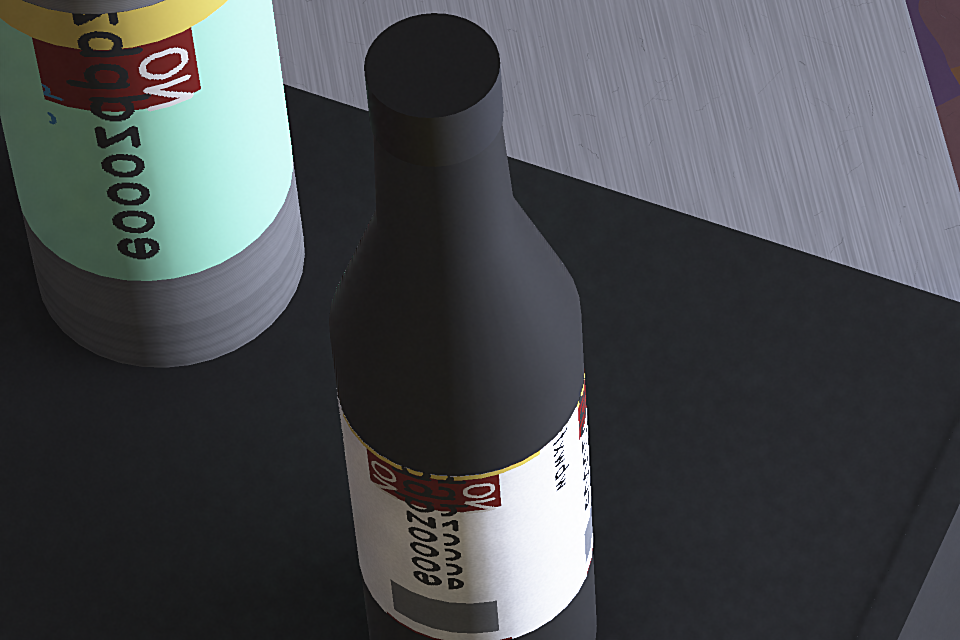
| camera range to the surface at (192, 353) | 116 cm |
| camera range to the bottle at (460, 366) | 97 cm |
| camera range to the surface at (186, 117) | 108 cm |
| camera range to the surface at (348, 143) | 121 cm |
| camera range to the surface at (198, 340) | 115 cm |
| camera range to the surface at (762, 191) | 187 cm |
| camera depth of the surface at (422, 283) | 96 cm |
